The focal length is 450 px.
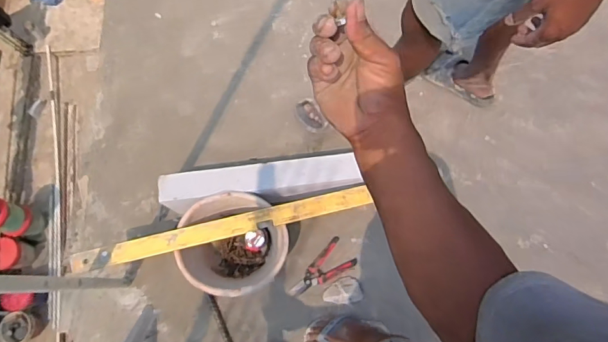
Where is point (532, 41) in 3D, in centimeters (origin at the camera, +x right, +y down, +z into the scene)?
(36.8, -20.9, 72.8)

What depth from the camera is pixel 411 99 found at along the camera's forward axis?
59.83 inches

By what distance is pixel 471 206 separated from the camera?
4.711ft

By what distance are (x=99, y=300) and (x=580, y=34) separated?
1.79 m

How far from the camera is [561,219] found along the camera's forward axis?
1.38 m

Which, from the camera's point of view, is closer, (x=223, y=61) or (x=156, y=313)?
(x=156, y=313)

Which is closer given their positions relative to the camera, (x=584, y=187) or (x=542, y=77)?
(x=584, y=187)

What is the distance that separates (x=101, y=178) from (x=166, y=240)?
432 millimetres

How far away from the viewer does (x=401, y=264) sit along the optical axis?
0.41m

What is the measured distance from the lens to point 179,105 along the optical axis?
5.025 feet

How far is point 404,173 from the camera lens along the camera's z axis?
39.9cm

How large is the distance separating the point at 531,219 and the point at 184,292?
3.528ft

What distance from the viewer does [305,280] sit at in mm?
1350

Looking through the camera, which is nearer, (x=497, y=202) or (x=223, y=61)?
(x=497, y=202)

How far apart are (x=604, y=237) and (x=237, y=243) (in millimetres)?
1092

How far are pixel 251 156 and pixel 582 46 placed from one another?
117.1 cm

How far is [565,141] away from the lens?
4.648 ft

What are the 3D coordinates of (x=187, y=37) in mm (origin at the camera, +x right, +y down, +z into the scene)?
(-418, -481, 1619)

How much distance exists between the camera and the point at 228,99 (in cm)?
153.5

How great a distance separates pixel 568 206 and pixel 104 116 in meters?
1.52

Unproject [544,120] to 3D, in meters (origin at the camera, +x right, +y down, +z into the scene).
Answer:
(0.827, -0.174, 1.553)
